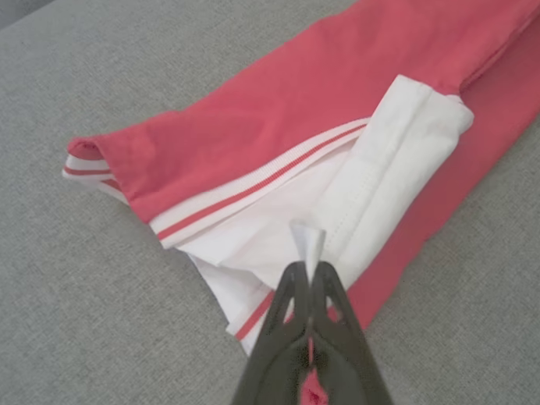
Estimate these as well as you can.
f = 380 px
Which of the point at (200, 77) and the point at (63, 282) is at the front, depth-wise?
the point at (63, 282)
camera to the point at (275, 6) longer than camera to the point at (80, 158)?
yes
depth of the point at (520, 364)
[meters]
0.171m
